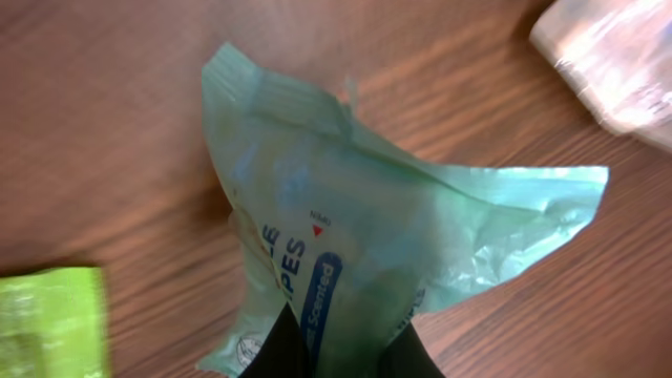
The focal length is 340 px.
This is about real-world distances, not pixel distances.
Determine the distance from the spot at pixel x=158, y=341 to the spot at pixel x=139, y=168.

9 centimeters

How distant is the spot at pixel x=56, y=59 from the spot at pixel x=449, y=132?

18 centimeters

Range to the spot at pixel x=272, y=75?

16 centimeters

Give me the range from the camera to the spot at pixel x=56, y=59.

14 centimeters

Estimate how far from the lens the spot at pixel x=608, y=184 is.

21 centimeters

